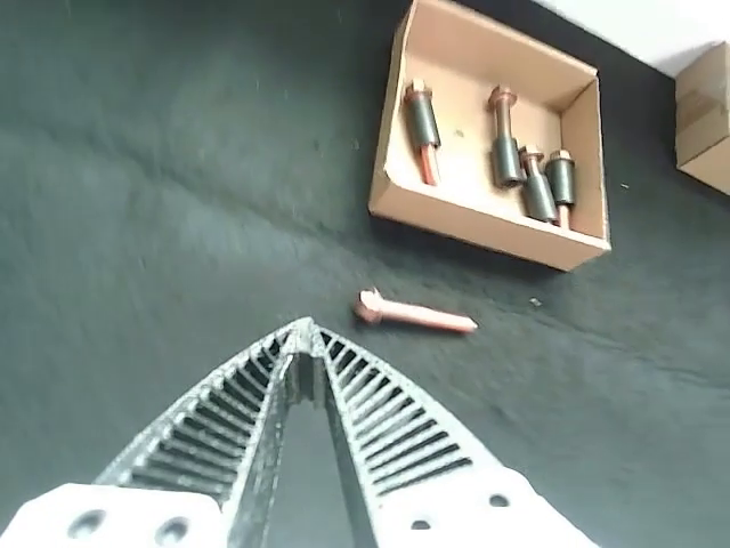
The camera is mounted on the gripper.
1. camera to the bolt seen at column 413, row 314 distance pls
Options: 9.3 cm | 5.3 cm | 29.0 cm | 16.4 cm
29.0 cm
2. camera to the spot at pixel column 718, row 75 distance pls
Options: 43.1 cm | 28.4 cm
43.1 cm
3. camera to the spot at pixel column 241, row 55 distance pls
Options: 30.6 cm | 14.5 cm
30.6 cm
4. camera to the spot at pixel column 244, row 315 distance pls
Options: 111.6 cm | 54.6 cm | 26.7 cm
26.7 cm
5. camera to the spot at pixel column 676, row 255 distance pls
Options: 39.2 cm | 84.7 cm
39.2 cm
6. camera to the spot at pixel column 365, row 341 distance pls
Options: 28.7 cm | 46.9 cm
28.7 cm
